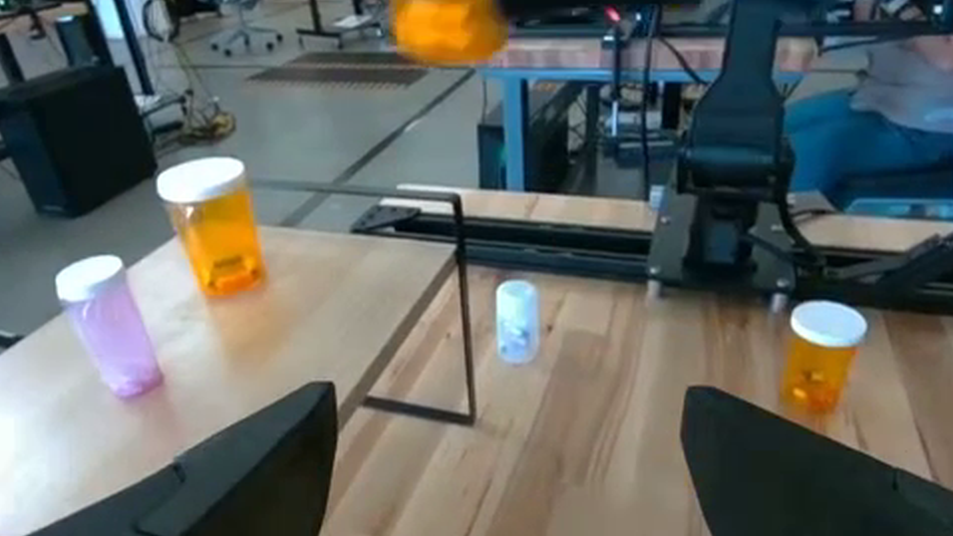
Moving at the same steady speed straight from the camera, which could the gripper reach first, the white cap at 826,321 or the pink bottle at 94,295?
The pink bottle.
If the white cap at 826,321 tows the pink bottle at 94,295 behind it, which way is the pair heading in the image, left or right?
Right.
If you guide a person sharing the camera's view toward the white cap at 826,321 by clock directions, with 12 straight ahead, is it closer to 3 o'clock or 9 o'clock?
3 o'clock.
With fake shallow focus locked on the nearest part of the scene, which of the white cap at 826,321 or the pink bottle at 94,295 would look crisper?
The pink bottle.
